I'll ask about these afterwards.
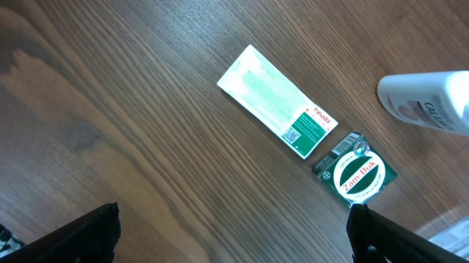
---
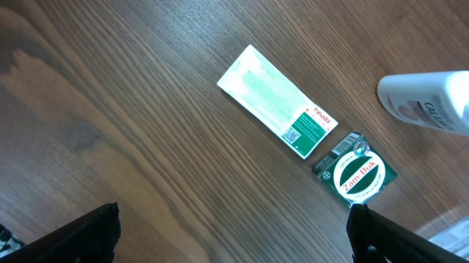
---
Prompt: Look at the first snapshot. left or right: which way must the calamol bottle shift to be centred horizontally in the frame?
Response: left

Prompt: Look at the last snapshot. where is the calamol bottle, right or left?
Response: right

